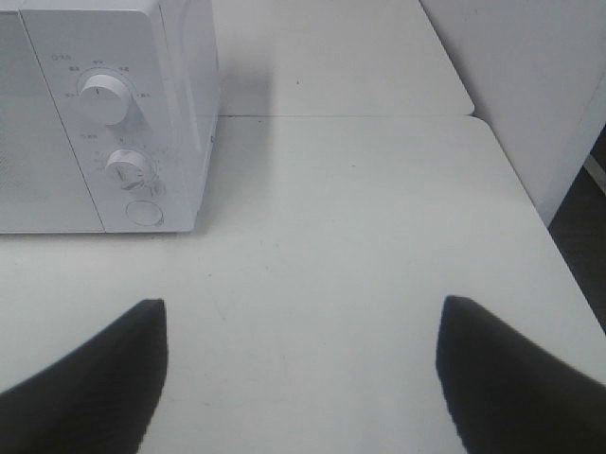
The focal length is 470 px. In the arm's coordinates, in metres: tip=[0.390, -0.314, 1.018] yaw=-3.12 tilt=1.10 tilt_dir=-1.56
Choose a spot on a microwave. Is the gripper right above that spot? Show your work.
Microwave: pixel (110, 84)
Where the gripper would land: below the image
Gap right in the image ≈ -0.145 m
Gap up in the image ≈ 0.268 m
Image right, in the arm's axes = (cos(yaw), sin(yaw)) = (cos(-3.12), sin(-3.12)) = (-1.000, -0.022)
Image up, in the arm's axes = (-sin(yaw), cos(yaw)) = (0.022, -1.000)
Move = gap right * image right + gap up * image up = -0.145 * (-1.000, -0.022) + 0.268 * (0.022, -1.000) = (0.151, -0.265) m
New position = tip + move = (0.390, -0.314) + (0.151, -0.265) = (0.541, -0.579) m
Length of the move = sqrt(0.151^2 + (-0.265)^2) = 0.305 m
Lined up (within 0.02 m)? 0.305 >= 0.02, so no
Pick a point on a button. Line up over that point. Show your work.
Button: pixel (144, 213)
Where the gripper would land: below the image
Gap right in the image ≈ -0.149 m
Gap up in the image ≈ 0.267 m
Image right, in the arm's axes = (cos(yaw), sin(yaw)) = (cos(-3.12), sin(-3.12)) = (-1.000, -0.022)
Image up, in the arm's axes = (-sin(yaw), cos(yaw)) = (0.022, -1.000)
Move = gap right * image right + gap up * image up = -0.149 * (-1.000, -0.022) + 0.267 * (0.022, -1.000) = (0.155, -0.264) m
New position = tip + move = (0.390, -0.314) + (0.155, -0.264) = (0.545, -0.578) m
Length of the move = sqrt(0.155^2 + (-0.264)^2) = 0.306 m
Already lined up (within 0.02 m)? 0.306 >= 0.02, so no
